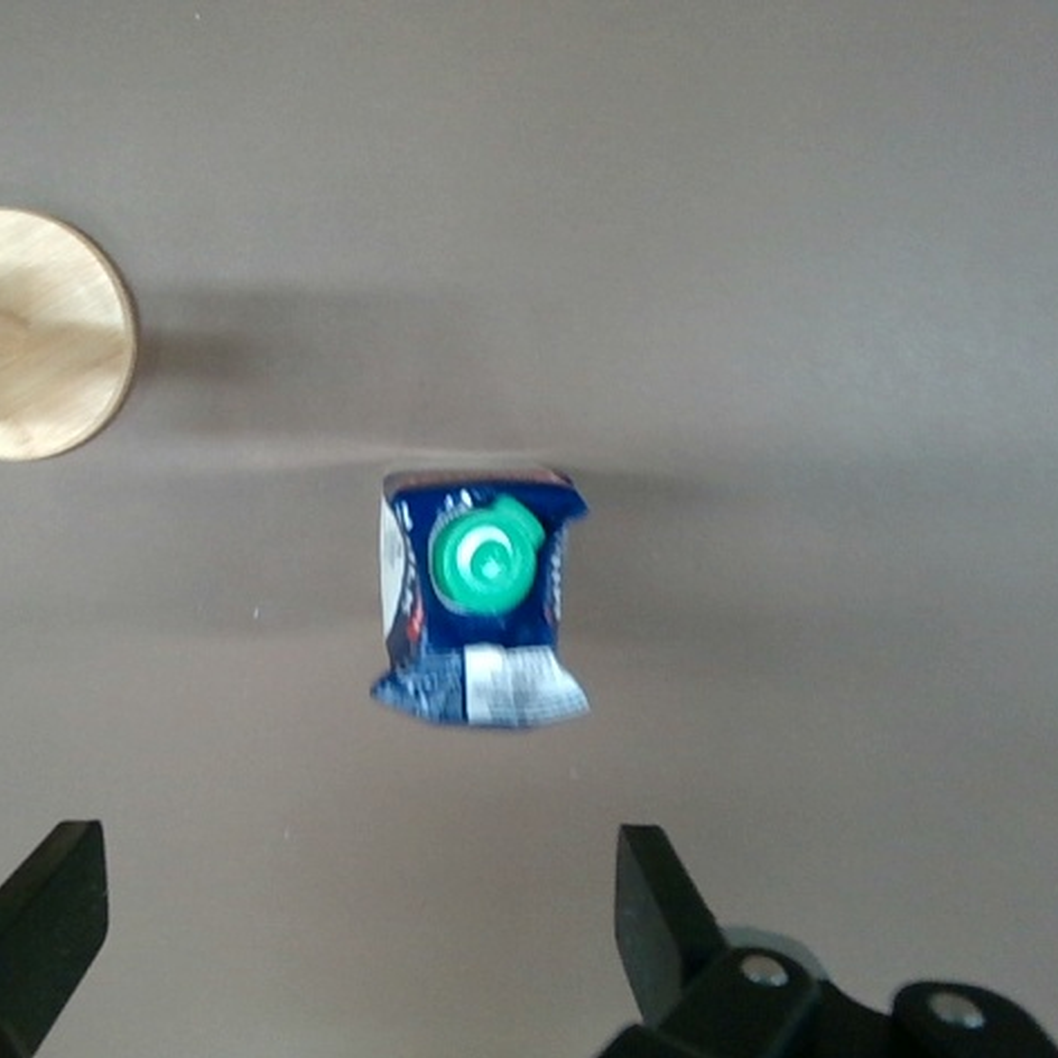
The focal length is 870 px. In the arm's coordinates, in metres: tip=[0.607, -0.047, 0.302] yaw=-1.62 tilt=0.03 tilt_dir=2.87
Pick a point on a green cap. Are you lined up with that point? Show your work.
Green cap: pixel (485, 548)
Spot straight below the gripper: (385, 703)
Gap right in the picture ≈ 0.032 m
Gap up in the picture ≈ 0.049 m
Picture right, in the arm's axes = (cos(yaw), sin(yaw)) = (cos(-1.62), sin(-1.62)) = (-0.049, -0.999)
Picture up, in the arm's axes = (-sin(yaw), cos(yaw)) = (0.999, -0.049)
Move = gap right × picture right + gap up × picture up = 0.032 × (-0.049, -0.999) + 0.049 × (0.999, -0.049) = (0.047, -0.034) m
Goal = tip + move = (0.607, -0.047) + (0.047, -0.034) = (0.654, -0.081) m
Length of the move = √(0.047² + (-0.034)²) = 0.058 m
Lined up (within 0.02 m)? 0.058 ≥ 0.02, so no
